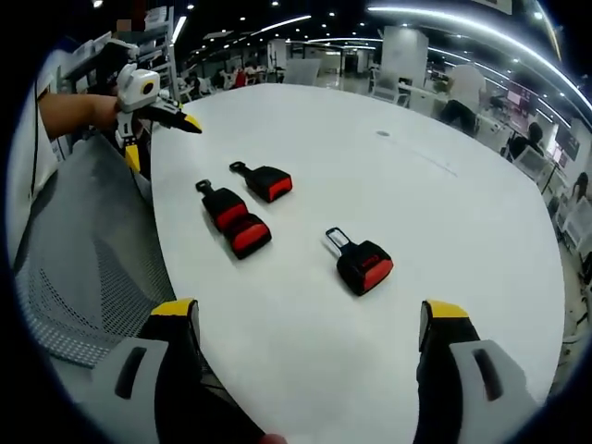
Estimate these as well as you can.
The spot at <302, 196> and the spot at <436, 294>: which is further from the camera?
spot at <302, 196>
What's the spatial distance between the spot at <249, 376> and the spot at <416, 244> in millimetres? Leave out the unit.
273
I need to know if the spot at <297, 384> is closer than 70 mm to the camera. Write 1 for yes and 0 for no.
0
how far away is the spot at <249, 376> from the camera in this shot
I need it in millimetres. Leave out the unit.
141
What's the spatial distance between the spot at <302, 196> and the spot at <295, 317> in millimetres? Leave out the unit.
203
